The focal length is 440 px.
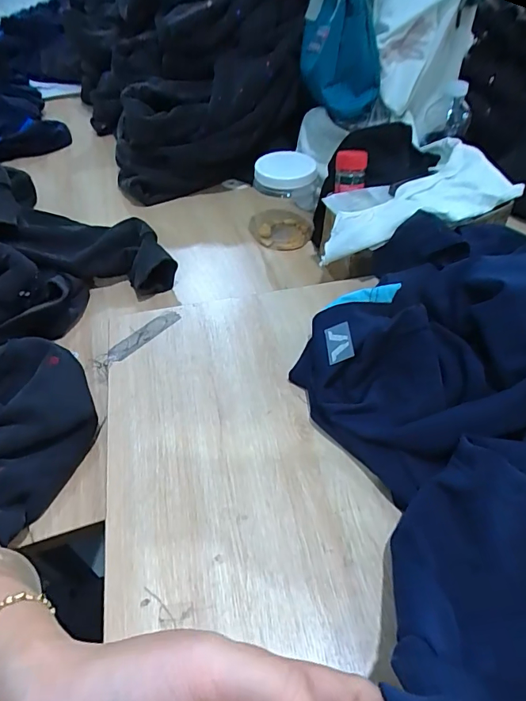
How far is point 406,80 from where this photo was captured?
65.8cm

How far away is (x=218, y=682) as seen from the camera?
0.147m

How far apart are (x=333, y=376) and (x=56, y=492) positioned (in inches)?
11.46

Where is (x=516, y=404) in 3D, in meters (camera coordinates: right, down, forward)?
(0.207, 0.044, 0.370)

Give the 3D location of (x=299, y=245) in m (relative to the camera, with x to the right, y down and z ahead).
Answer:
(0.058, -0.170, 0.717)

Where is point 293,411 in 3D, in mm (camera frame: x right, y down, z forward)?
(31, 62, 454)

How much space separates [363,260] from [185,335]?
0.852ft

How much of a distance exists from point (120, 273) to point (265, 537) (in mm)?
439

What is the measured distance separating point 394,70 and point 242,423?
58.3cm

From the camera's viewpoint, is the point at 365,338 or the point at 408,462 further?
the point at 365,338

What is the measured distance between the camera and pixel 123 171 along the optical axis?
816 mm

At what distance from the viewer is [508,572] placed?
0.325 meters

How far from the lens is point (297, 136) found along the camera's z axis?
77.5 cm

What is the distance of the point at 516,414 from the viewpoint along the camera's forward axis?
37.1 centimetres

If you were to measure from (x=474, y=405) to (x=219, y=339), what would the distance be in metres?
0.276

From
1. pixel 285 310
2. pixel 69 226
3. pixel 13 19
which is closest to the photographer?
pixel 285 310

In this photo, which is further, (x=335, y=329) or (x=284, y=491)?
(x=335, y=329)

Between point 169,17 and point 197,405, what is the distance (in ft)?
2.473

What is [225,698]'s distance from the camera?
0.146 m

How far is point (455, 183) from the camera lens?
593mm

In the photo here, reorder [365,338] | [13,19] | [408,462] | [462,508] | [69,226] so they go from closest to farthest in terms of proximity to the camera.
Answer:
[462,508], [408,462], [365,338], [69,226], [13,19]

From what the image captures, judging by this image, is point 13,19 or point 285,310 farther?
point 13,19

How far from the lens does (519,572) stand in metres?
0.322
